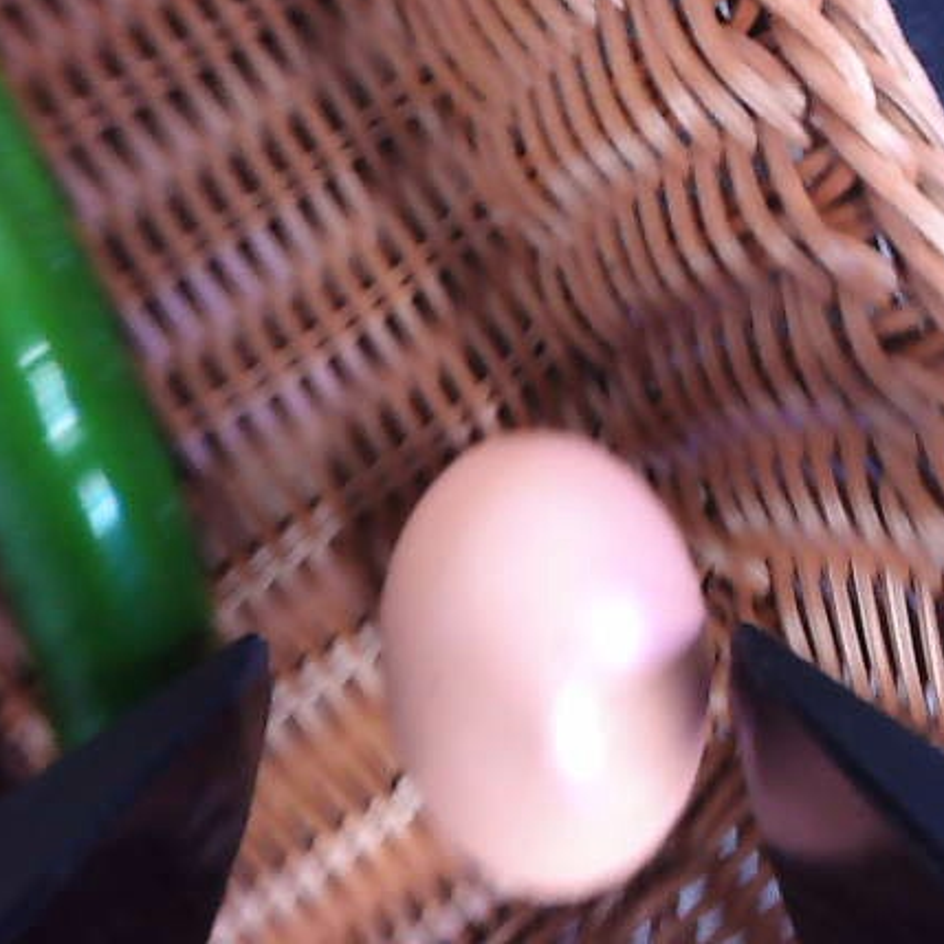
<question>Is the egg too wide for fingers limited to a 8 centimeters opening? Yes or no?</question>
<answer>No.</answer>
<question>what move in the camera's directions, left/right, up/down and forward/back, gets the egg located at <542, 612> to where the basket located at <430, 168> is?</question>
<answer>Left 1.6 centimeters, up 6.2 centimeters, forward 3.2 centimeters.</answer>
